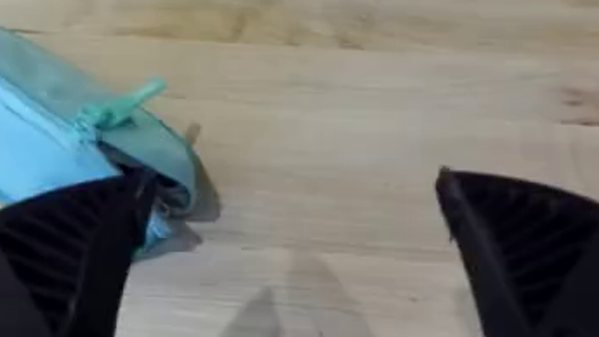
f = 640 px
i need the depth for the surface at (344, 251)
Reply in plain English.
Close to 354 mm.
Depth to the surface at (483, 30), please. Reply in plain English.
The camera is 413 mm from the surface at (483, 30).
Find the depth of the surface at (348, 252). Reply in plain English.
Estimated at 354 mm.
Guess how far the surface at (330, 18) is from the lens. Reply in plain English.
Around 422 mm.
Length of the straight line joining the surface at (266, 125) and the surface at (570, 59)? Reply in plain English.
About 197 mm.
Estimate the distance between the camera and the surface at (570, 59). Reply in plain English.
Depth: 402 mm.
